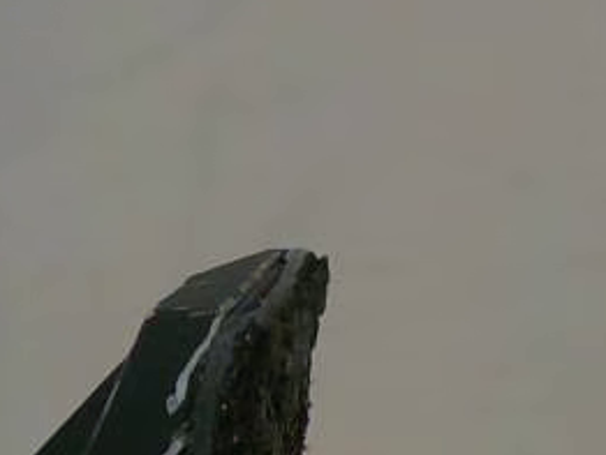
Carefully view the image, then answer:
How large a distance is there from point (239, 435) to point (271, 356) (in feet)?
0.04

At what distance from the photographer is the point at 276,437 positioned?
87mm

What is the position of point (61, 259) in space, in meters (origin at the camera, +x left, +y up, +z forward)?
(0.135, -0.017, 0.560)

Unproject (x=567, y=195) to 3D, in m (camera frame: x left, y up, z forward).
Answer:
(-0.147, 0.018, 0.514)

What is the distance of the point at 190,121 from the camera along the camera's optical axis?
617mm

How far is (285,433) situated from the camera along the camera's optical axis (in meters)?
0.09

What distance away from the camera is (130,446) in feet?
0.23

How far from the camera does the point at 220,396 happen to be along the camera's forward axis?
7.3cm

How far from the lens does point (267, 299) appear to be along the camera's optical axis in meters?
0.09

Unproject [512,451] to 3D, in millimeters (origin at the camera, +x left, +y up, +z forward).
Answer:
(-96, -102, 429)

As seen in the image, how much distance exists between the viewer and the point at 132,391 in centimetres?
7.4

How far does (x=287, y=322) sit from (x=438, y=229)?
43.5 centimetres

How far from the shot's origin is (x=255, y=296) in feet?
0.28

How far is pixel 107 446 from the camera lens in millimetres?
70
